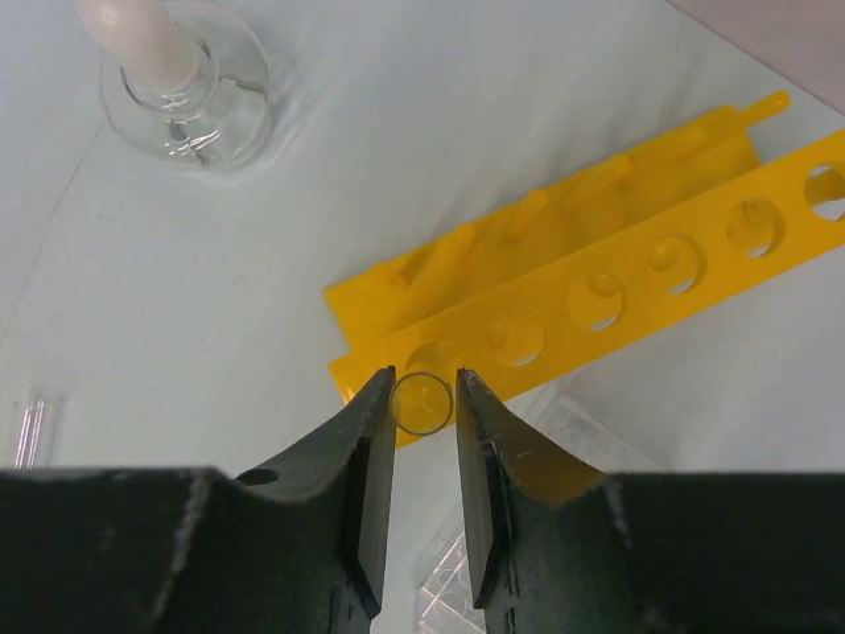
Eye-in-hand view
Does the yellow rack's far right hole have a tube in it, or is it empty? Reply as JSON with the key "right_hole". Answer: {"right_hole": "empty"}
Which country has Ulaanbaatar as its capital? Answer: Mongolia
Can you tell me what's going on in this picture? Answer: A dark two-fingered gripper is at a yellow rack with a row of holes on a pale surface, with a round clear glass item and other transparent pieces nearby.
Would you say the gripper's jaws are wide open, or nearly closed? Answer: The gripper is nearly closed, with just a narrow gap between its jaws.
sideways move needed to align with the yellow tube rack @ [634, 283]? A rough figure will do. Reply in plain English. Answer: I need to move sideways to line up with the yellow tube rack @ [634, 283], and the move is 3 inches right.
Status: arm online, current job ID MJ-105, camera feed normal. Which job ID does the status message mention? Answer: MJ-105
